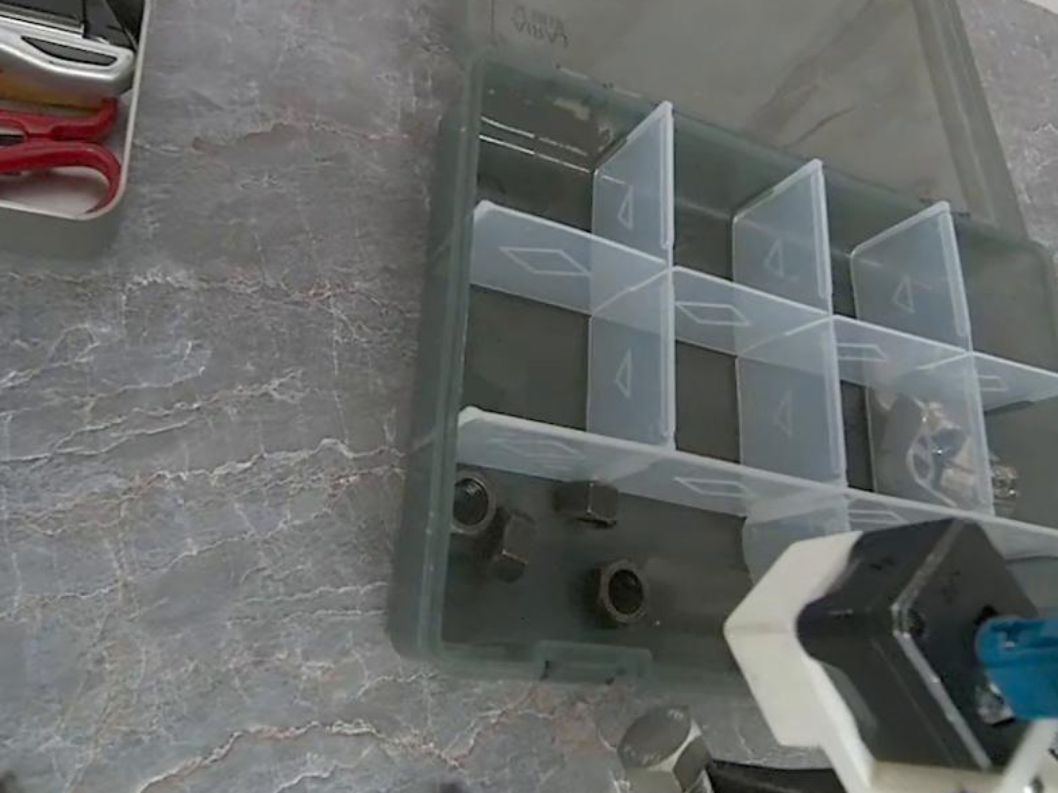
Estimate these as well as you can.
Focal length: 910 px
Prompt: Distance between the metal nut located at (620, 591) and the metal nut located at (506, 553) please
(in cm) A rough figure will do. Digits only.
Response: 6

